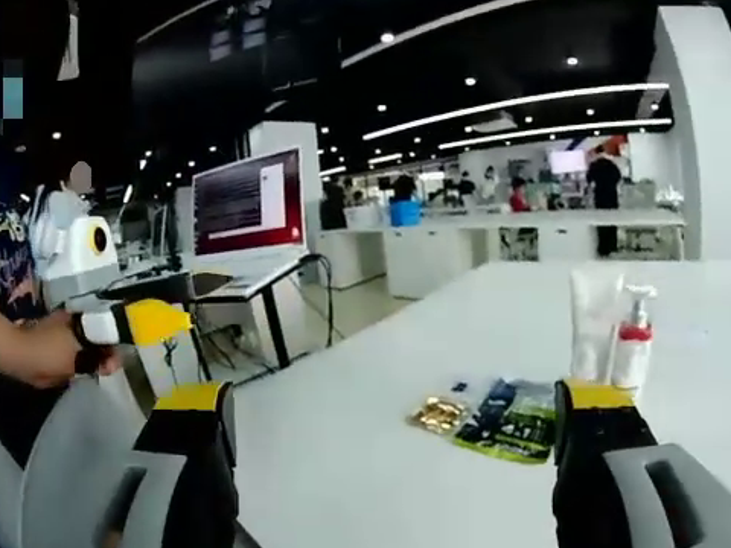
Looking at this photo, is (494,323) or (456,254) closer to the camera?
(494,323)

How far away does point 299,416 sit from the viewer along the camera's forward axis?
0.42m

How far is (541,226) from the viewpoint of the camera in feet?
7.07

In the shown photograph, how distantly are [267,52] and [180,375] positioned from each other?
1.68m

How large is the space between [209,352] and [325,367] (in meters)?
2.04

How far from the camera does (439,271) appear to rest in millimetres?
2961

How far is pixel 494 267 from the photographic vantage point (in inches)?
44.31

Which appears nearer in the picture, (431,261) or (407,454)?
(407,454)

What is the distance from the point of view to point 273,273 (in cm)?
55.9

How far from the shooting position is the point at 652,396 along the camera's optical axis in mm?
270

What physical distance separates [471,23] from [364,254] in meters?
2.98

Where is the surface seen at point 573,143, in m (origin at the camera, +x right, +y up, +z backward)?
(3.404, 2.103, -4.180)

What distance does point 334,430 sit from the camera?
1.265 feet

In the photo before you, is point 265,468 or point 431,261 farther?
point 431,261

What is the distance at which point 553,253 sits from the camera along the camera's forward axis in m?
2.10

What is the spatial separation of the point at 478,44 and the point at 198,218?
3.48 m

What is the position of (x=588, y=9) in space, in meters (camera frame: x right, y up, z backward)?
(1.986, 2.377, -1.621)

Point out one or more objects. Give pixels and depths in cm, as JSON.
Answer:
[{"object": "white tube", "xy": [593, 320], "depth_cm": 26.3}, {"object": "computer monitor", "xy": [247, 201], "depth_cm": 72.2}, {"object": "red collar", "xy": [634, 337], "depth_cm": 22.7}]
